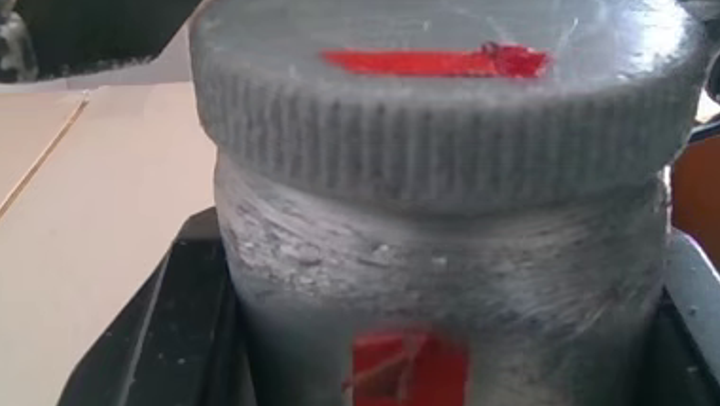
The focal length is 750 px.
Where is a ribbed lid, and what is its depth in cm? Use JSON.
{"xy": [468, 145], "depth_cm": 5.3}
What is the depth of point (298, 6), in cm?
6.9
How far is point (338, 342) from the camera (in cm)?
6.4
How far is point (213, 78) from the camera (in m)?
0.061
